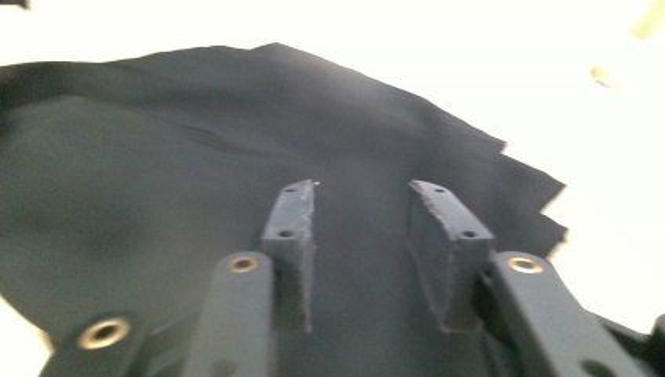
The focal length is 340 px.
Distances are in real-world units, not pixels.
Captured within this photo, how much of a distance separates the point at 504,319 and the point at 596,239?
18.6cm

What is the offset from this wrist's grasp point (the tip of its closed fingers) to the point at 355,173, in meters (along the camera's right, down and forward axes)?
(0.006, -0.016, 0.103)

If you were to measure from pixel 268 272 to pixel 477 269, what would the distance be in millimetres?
45

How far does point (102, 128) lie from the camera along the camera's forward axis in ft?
0.734

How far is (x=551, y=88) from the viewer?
0.291 m

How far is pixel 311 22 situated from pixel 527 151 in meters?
0.249

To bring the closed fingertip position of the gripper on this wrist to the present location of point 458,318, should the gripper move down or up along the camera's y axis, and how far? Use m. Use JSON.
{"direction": "down", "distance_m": 0.023}

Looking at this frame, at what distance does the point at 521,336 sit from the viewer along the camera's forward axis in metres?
0.054

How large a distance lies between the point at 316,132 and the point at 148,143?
11.0cm

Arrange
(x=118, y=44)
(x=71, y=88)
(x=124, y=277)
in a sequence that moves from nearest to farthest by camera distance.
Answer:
1. (x=124, y=277)
2. (x=71, y=88)
3. (x=118, y=44)

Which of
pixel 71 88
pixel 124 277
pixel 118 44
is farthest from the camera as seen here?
pixel 118 44

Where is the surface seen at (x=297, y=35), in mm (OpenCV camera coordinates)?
(-35, -154, 344)

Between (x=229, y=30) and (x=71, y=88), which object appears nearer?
(x=71, y=88)

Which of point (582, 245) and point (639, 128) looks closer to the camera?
point (582, 245)

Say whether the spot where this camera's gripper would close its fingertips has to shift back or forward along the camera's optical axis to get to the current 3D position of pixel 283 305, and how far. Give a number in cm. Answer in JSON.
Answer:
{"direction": "back", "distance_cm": 3.9}

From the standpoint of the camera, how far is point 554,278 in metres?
0.064

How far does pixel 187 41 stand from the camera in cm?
33.7

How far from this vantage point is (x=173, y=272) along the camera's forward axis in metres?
0.172

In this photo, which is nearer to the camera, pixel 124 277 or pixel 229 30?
pixel 124 277

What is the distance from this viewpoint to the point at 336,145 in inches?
9.09

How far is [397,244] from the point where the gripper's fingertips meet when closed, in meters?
0.078

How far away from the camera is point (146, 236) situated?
0.180 metres

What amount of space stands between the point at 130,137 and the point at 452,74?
0.261 meters

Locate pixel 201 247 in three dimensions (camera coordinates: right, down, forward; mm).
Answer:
(-69, 31, 181)

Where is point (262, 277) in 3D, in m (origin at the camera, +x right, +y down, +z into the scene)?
(-0.013, 0.017, 0.064)

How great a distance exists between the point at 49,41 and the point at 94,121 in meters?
0.191

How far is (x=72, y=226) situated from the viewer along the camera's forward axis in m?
0.180
